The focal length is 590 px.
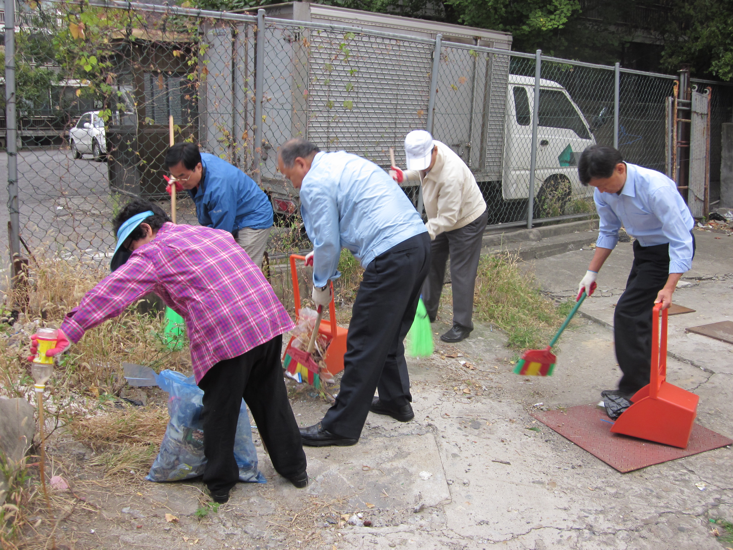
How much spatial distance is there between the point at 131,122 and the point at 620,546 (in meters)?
6.18

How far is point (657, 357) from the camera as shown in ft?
9.87

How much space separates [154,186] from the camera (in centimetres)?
604

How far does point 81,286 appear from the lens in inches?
159

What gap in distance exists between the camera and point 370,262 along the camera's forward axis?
9.71ft

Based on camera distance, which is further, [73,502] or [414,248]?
[414,248]

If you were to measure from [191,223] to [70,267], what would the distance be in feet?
5.70

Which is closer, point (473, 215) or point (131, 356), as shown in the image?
point (131, 356)

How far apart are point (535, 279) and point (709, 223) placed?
488 centimetres

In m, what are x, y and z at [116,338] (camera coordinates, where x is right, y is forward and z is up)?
(-1.51, 3.57, -0.38)

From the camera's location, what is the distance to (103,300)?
207cm

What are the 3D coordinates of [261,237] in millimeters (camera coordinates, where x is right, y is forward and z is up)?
(-769, 4301, 272)

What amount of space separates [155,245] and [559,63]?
639 cm

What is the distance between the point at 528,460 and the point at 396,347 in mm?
903

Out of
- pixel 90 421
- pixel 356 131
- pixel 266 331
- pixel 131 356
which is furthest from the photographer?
pixel 356 131

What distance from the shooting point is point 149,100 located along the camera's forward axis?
5.35 metres

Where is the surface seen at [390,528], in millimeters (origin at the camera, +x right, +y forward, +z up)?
(103, 2516, -1079)

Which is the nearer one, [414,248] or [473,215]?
[414,248]

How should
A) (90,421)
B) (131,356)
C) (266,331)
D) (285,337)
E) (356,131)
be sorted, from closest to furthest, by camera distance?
1. (266,331)
2. (90,421)
3. (131,356)
4. (285,337)
5. (356,131)

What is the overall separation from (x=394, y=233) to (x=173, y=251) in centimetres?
112

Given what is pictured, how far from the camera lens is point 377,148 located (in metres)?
6.73

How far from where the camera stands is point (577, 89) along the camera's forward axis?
8023mm

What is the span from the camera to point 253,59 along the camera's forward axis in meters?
4.86
